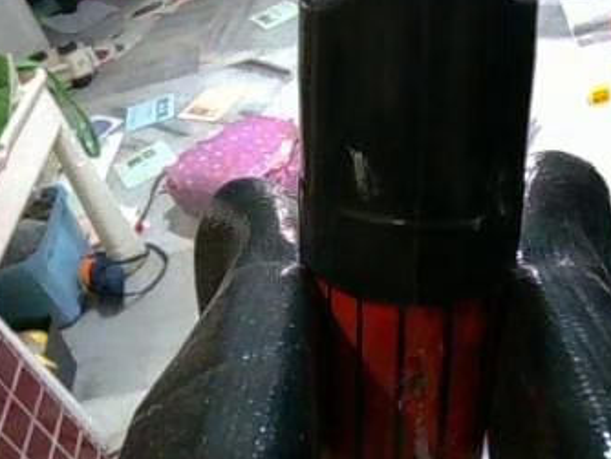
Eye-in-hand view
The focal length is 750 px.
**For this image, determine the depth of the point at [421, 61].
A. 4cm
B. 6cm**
B

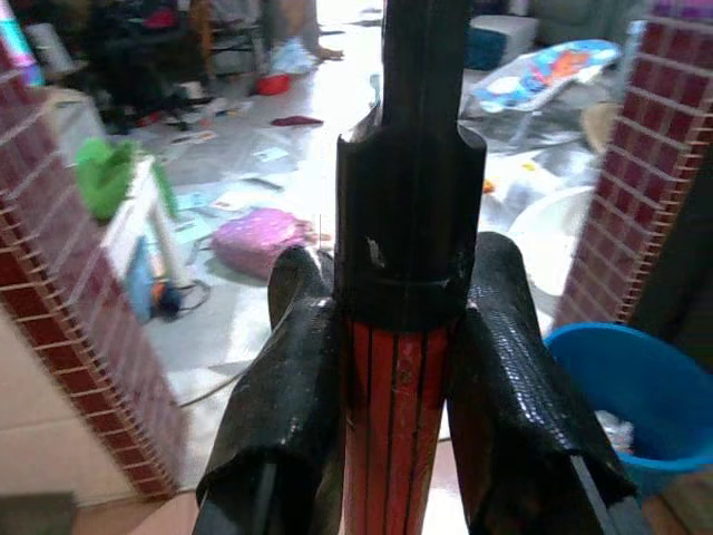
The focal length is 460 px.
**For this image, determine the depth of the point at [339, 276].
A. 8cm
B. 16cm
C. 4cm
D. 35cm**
A

